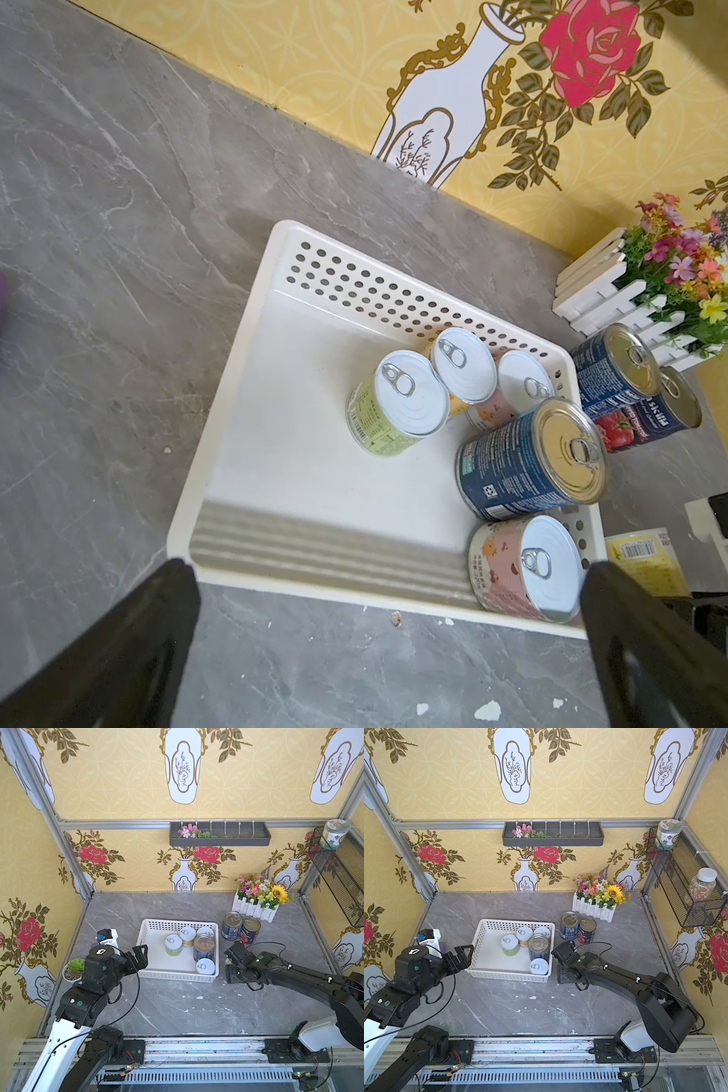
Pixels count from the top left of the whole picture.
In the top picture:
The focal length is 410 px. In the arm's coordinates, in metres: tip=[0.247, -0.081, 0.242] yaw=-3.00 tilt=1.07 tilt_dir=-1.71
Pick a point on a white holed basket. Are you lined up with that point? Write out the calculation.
White holed basket: at (209, 440)
Spot straight below the gripper: (222, 600)
Gap right in the image ≈ -0.034 m
Gap up in the image ≈ 0.076 m
Image right, in the arm's axes = (cos(yaw), sin(yaw)) = (cos(-3.00), sin(-3.00)) = (-0.990, -0.141)
Image up, in the arm's axes = (-sin(yaw), cos(yaw)) = (0.141, -0.990)
Move = gap right × image right + gap up × image up = -0.034 × (-0.990, -0.141) + 0.076 × (0.141, -0.990) = (0.044, -0.070) m
Target = tip + move = (0.247, -0.081) + (0.044, -0.070) = (0.291, -0.151) m
Distance to move = √(0.044² + (-0.070)²) = 0.083 m
Lined up (within 0.02 m)? 0.083 ≥ 0.02, so no
